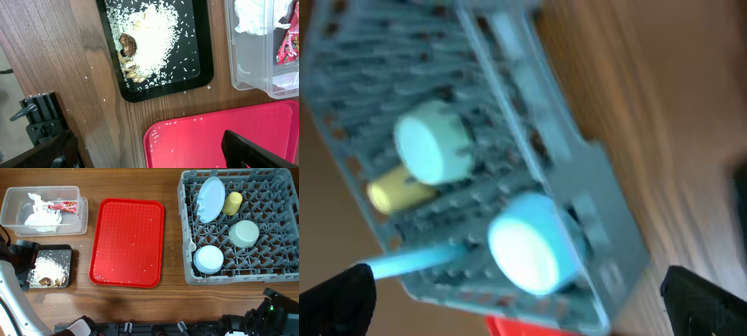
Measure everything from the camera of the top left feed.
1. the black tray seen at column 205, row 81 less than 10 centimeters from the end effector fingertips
no
